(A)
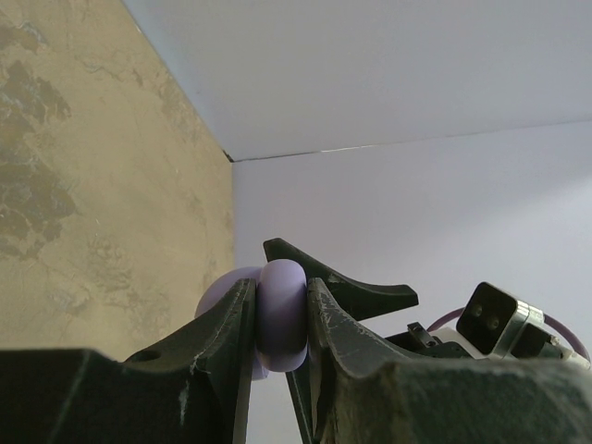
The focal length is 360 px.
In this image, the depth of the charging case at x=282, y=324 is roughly 13cm.
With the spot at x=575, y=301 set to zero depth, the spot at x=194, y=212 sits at -15cm.
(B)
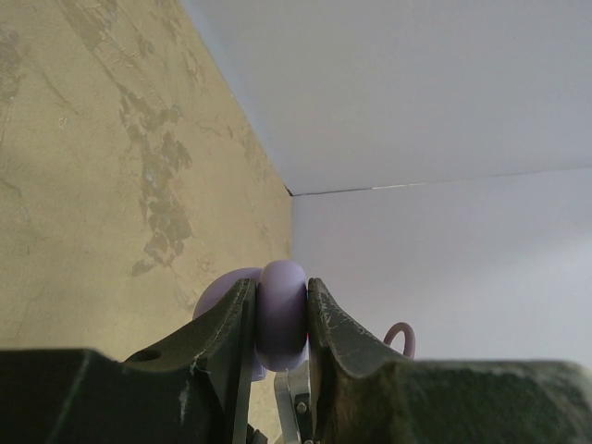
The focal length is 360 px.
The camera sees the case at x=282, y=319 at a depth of 13cm.
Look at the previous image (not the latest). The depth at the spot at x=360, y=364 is 7cm.
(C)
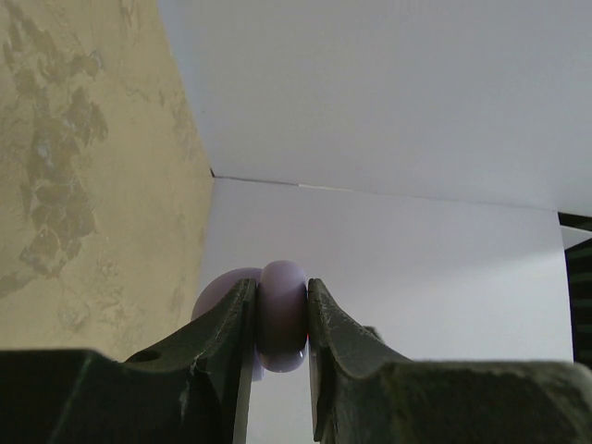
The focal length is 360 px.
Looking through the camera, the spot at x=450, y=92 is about 56cm away.
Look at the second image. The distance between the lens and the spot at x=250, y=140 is 66cm.
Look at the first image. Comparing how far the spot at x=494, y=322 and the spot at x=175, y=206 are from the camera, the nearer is the spot at x=494, y=322.
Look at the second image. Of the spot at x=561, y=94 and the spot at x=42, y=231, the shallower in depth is the spot at x=42, y=231.
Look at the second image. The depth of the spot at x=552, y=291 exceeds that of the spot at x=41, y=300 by 57cm.
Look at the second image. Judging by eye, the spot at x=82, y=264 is 26cm from the camera.
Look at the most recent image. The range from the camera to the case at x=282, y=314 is 13cm.
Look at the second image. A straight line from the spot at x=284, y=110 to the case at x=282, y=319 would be 60cm long.
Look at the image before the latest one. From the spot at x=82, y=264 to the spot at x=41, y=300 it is 4cm.
